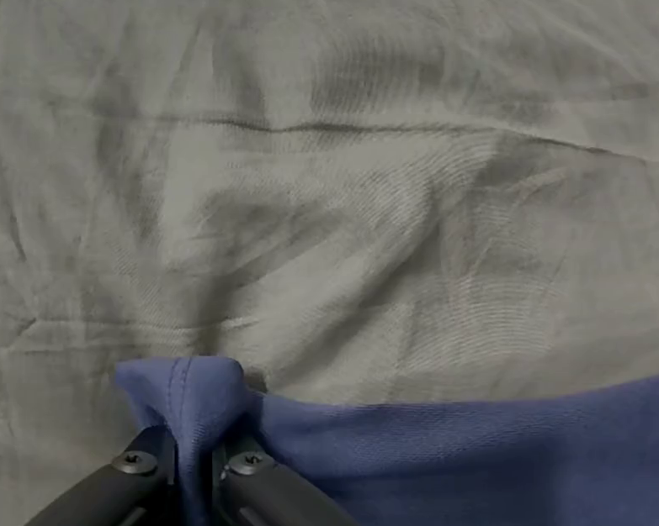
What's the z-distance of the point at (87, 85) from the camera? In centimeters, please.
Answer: Close to 10.5 centimeters.
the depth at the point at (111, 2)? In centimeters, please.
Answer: That's 11.7 centimeters.
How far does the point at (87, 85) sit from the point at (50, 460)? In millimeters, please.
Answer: That's roughly 95 millimeters.
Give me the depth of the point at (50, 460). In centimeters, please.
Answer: The camera is 9.4 centimeters from the point at (50, 460).
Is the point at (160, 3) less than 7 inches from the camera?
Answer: Yep.
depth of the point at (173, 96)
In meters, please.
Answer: 0.112 meters from the camera.
